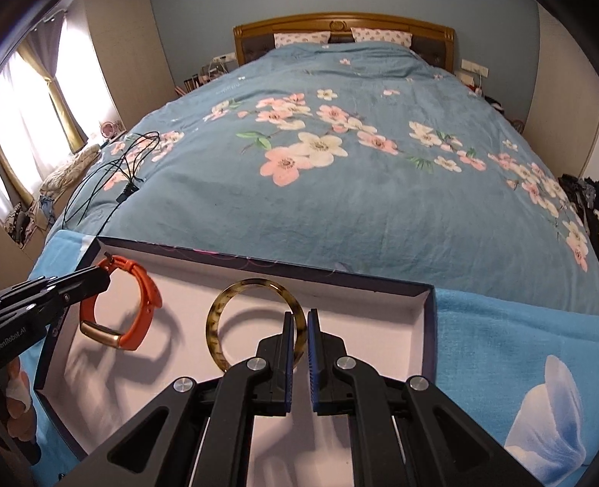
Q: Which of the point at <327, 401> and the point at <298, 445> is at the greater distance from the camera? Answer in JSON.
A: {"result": "point at <298, 445>"}
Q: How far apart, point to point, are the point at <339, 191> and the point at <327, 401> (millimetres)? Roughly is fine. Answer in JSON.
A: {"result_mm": 279}
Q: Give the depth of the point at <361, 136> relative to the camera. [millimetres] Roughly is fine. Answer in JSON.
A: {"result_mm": 419}
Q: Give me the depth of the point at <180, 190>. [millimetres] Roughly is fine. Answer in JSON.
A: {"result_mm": 353}
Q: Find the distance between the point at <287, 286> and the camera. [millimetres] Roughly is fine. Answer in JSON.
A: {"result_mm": 144}
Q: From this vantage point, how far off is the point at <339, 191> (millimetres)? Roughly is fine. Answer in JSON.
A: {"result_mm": 309}
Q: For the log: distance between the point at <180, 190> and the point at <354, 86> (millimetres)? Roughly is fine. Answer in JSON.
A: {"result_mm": 703}
